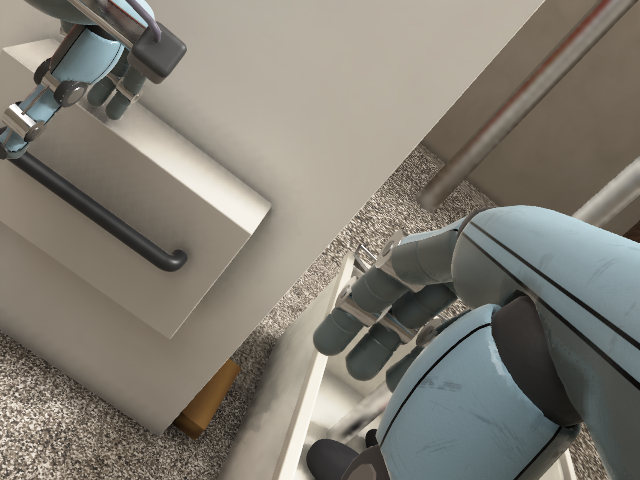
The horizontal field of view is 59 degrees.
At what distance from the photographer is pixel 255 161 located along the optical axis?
554 mm

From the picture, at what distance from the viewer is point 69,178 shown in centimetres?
51.9

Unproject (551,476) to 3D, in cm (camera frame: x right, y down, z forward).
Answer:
(36.0, 36.7, 88.6)

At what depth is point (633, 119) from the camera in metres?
2.500

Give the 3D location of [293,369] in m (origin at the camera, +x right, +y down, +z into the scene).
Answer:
(-0.037, 0.179, 0.790)

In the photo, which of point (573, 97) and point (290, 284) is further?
point (573, 97)

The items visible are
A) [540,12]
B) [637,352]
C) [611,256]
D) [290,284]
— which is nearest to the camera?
[637,352]

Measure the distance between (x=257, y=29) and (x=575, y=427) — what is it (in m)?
0.462

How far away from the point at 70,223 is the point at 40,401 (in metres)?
0.273

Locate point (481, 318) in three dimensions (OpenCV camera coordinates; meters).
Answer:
(0.031, 0.015, 0.108)

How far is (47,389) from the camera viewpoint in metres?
0.701

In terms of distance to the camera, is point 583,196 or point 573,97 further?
point 583,196

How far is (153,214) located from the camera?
0.519 metres

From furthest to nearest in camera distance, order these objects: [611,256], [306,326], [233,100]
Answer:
[306,326]
[233,100]
[611,256]

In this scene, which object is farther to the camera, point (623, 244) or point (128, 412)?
point (128, 412)

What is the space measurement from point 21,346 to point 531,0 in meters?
0.688

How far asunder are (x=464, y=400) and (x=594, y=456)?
65.20 inches

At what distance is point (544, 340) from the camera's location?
0.098 meters

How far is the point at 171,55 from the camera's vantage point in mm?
238

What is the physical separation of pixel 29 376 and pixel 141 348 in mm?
146

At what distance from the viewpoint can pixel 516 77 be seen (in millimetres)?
2515

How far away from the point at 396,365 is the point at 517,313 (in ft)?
0.481

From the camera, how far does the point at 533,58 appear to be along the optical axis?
8.101ft
